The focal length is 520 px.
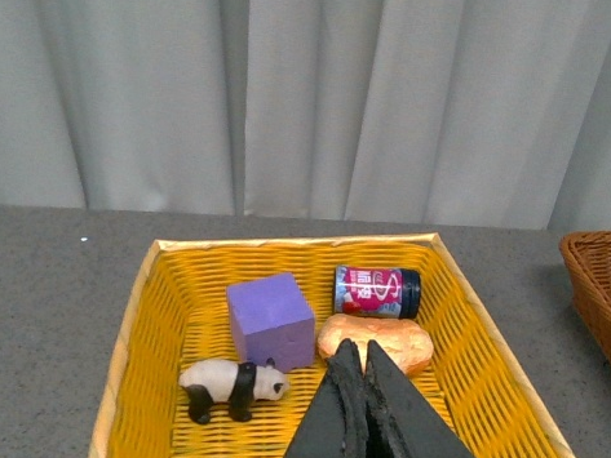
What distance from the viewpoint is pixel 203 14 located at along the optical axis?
0.52m

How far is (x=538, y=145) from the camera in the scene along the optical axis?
0.60m

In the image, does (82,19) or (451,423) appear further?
(82,19)

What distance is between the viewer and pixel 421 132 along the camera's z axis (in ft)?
1.89

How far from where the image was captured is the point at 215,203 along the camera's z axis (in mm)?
634

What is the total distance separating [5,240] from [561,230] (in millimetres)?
688

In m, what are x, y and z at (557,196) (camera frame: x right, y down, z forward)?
(0.323, -0.041, 0.662)

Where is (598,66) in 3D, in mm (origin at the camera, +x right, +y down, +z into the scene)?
(315, -174, 562)

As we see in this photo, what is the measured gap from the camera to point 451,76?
22.21 inches

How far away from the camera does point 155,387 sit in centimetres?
37.8

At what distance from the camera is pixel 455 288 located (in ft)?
1.49

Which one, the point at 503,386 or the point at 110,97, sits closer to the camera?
the point at 503,386

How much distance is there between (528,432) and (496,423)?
2.9 centimetres

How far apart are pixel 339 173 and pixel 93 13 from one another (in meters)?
0.31

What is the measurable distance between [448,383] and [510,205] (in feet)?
1.02

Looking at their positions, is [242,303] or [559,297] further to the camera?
[559,297]

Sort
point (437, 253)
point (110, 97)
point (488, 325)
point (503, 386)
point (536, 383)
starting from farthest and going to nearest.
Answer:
1. point (110, 97)
2. point (437, 253)
3. point (536, 383)
4. point (488, 325)
5. point (503, 386)

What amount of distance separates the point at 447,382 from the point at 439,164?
29.3 cm

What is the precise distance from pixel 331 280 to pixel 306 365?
4.11 inches

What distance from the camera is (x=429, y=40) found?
52.1 centimetres

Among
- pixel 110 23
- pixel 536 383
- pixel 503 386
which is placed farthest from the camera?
pixel 110 23

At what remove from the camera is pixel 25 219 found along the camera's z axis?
61.3 centimetres

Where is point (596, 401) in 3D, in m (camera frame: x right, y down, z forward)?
(0.248, 0.147, 0.428)
